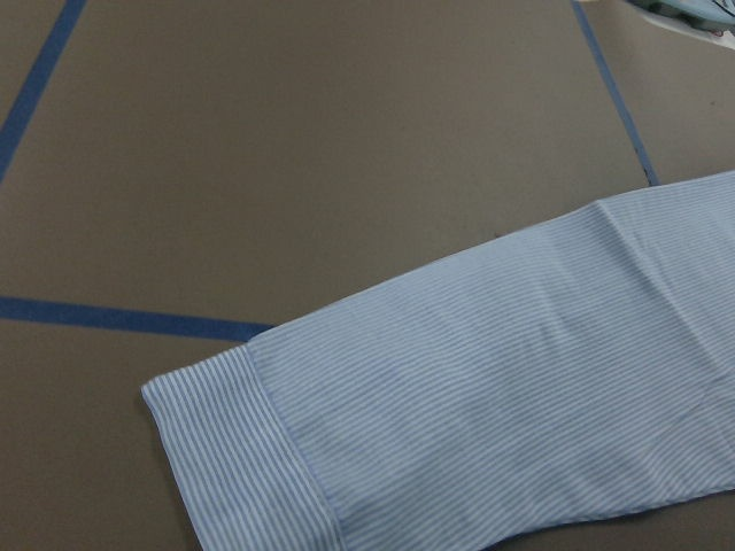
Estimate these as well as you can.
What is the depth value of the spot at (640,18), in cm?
47.2
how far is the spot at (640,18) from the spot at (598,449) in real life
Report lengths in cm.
41.2
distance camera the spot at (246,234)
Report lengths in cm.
23.8
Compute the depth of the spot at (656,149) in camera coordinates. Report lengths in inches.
14.7
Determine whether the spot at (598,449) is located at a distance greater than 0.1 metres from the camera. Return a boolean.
True
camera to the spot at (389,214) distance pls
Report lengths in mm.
270
